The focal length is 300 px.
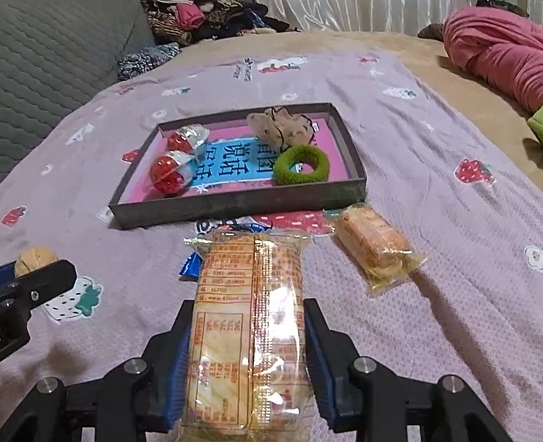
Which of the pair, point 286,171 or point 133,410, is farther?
point 286,171

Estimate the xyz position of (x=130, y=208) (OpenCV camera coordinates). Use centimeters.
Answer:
(-16.7, -1.6, 33.3)

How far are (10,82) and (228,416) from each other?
996 millimetres

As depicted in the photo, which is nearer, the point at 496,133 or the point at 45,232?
the point at 45,232

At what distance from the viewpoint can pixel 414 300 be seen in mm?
221

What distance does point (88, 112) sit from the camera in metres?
0.700

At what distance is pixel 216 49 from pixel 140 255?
1.265 m

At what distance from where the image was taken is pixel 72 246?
31.9cm

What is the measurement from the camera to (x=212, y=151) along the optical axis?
1.474 feet

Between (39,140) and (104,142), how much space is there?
0.391 meters

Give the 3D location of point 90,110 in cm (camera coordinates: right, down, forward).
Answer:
(-50.7, -31.8, 70.6)

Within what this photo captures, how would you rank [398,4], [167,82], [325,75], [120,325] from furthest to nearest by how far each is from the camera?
1. [398,4]
2. [167,82]
3. [325,75]
4. [120,325]

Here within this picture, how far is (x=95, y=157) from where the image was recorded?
496 millimetres

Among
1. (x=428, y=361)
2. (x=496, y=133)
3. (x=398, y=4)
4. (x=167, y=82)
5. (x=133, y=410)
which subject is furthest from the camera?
(x=398, y=4)

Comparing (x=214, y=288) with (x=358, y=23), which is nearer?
(x=214, y=288)

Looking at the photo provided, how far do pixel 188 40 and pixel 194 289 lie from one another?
5.877ft

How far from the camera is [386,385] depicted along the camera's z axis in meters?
0.066

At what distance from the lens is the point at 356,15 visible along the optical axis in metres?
2.091

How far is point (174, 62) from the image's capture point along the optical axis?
1.156m

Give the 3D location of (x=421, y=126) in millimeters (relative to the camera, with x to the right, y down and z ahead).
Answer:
(254, -159, 447)

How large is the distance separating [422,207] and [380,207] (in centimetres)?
4.9

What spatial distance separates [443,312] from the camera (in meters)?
0.208

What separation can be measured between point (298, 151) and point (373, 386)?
0.351 metres
